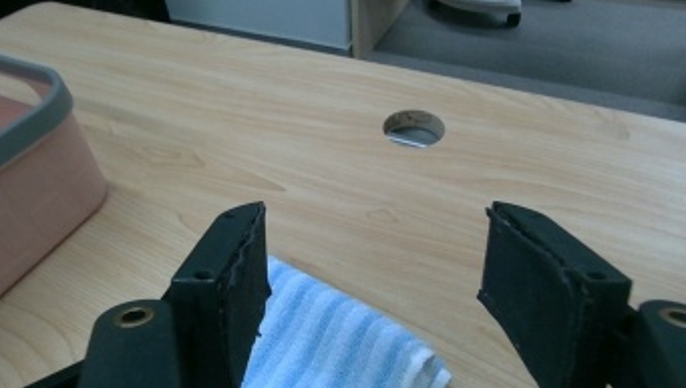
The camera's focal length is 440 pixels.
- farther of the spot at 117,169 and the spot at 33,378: The spot at 117,169.
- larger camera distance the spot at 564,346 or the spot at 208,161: The spot at 208,161.
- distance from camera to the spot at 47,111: 246 millimetres.
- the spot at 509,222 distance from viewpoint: 93 millimetres.
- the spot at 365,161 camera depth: 332 millimetres.
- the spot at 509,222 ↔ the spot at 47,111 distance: 260 millimetres.
